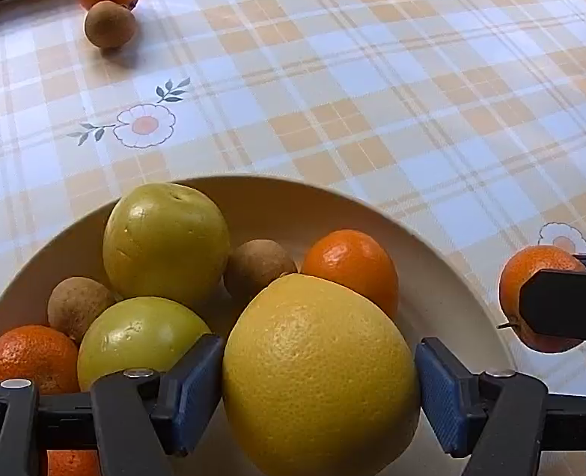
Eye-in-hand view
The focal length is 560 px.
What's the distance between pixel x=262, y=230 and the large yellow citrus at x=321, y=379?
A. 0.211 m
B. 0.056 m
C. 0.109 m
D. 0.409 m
C
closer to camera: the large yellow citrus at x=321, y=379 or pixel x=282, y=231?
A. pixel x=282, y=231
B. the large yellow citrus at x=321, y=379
B
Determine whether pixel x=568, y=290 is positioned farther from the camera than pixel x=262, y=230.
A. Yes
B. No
B
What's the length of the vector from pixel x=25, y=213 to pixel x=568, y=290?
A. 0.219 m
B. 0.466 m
A
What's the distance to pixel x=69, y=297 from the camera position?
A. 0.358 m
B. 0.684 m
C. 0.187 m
C
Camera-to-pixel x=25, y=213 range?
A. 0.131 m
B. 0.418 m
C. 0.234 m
C
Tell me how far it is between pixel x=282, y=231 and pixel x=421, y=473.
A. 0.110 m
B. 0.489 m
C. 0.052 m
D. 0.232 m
A
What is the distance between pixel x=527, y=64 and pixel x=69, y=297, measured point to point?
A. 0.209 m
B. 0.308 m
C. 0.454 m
B
